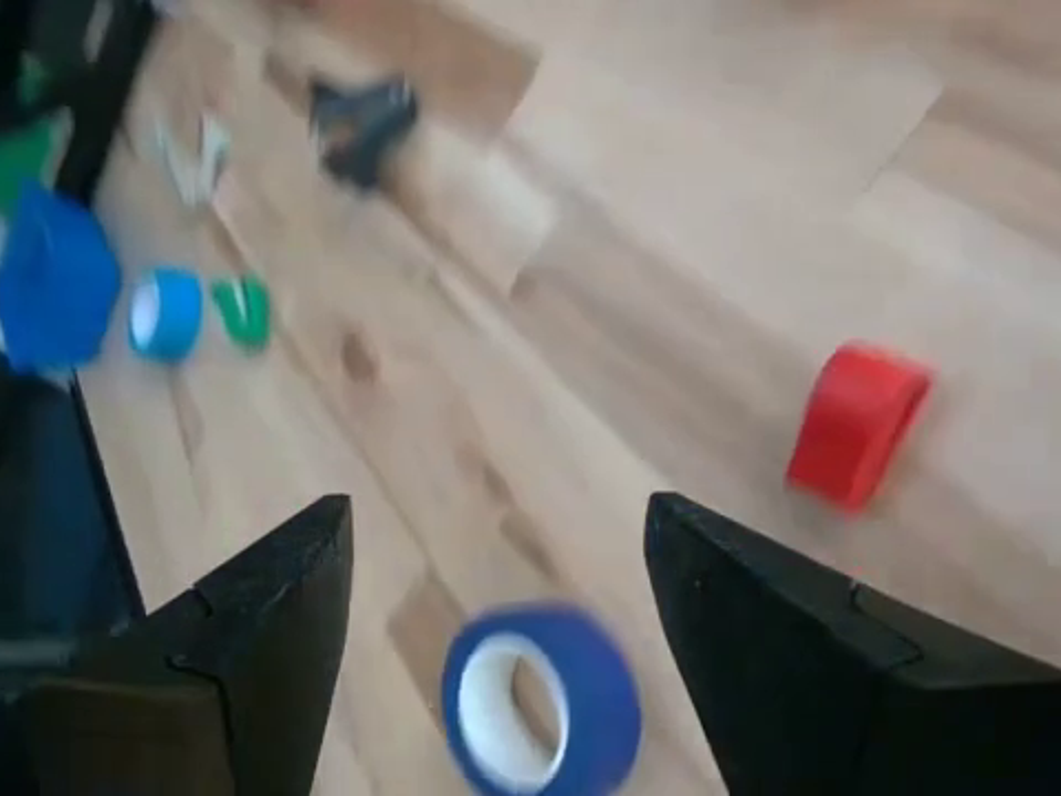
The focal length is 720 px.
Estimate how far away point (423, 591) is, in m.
0.289
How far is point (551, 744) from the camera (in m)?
0.236
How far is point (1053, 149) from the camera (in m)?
0.160
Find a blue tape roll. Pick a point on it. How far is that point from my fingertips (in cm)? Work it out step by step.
Where the fingertips would meet: pixel (511, 521), depth ≈ 10.9 cm
Blue tape roll: pixel (544, 637), depth ≈ 22.0 cm
Ahead = object depth - fingertip depth = 22.0 - 10.9 = 11.1 cm
Right of the fingertips ≈ 2.1 cm
Down from the fingertips ≈ 5.5 cm
Straight-line distance = √(ahead² + right² + down²) = √(11.1² + 2.1² + 5.5²) = 12.6 cm
